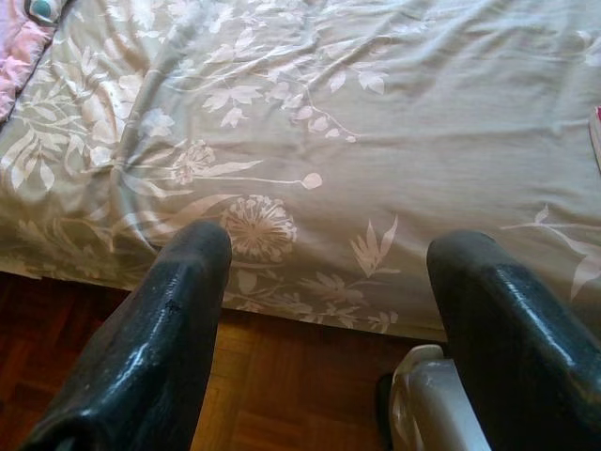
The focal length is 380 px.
**Question:** how far away is the wooden floor seen at <272, 386> from the camera in this shot
**Answer:** 774 millimeters

**Question:** More than 800 millimeters between the camera and the spot at pixel <224, 116>? (yes/no)
**Answer:** No

**Question:** What depth would a depth sensor at the camera report for the spot at pixel <105, 57>?
**Answer:** 534 millimeters

**Question:** the depth at the spot at pixel <127, 86>?
**Answer:** 503 millimeters

**Question:** Can you tell if the spot at pixel <526, 339> is more than 30 millimeters away from the camera? (yes/no)
**Answer:** Yes

**Question:** Which is the more faraway one, the spot at pixel <397, 178> or the spot at pixel <500, 24>?
**Answer:** The spot at pixel <500, 24>

**Question:** Depth estimate for the spot at pixel <375, 178>, please.
**Answer:** 397 millimeters

**Question:** Distance of the spot at pixel <397, 178> relative to the wooden floor seen at <272, 386>?
**Answer:** 562 millimeters

